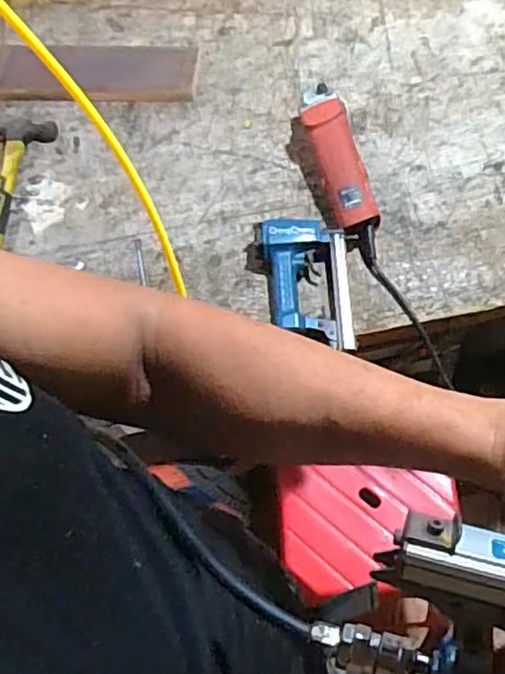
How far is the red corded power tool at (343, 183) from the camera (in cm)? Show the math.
Edge pixels: (310, 91), (366, 263)
Actual size parallel to the image plane ≈ 26.3 cm
Apparent size = √((366 - 310)² + (263 - 91)²) = 181 px
Focal length ≈ 640 px
Distance from the camera = focal length × actual size / apparent size = 640 × 26.3 / 181 = 93.0 cm
